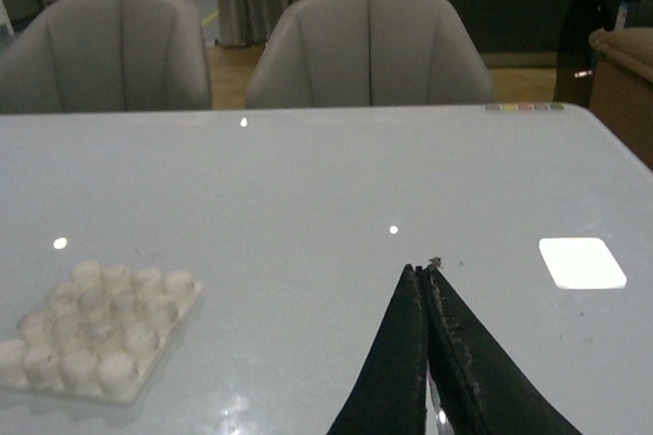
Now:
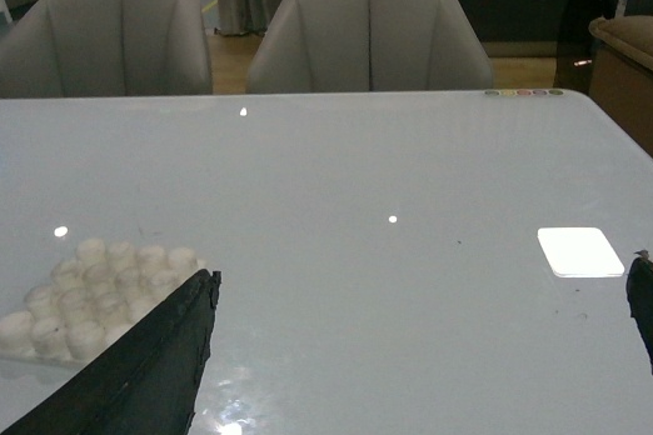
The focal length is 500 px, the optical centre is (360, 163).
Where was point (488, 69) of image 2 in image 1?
[488, 83]
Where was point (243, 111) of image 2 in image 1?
[243, 124]
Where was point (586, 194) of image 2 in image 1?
[588, 212]
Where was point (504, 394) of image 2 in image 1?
hidden
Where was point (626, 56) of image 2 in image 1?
[626, 68]
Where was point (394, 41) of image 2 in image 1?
[394, 56]
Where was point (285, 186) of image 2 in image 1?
[285, 205]
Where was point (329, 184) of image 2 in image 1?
[329, 202]
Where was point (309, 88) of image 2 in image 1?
[309, 102]
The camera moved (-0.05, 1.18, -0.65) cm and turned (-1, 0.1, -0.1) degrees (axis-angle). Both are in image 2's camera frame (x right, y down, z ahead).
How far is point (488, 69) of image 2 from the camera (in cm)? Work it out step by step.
Match in image 1: (488, 83)
Lens distortion: small
Corrected for the turn = (488, 83) rotated by (1, -0.1, 0.1) degrees = (488, 74)
Shift in y = 74 - 69 = 5 px, too small to triangulate
Estimated depth: about 99.2 cm
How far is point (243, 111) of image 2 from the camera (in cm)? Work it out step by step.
Match in image 1: (243, 124)
Lens distortion: small
Corrected for the turn = (243, 124) rotated by (1, -0.1, 0.1) degrees = (242, 115)
Shift in y = 115 - 111 = 4 px, too small to triangulate
Estimated depth: about 84.8 cm
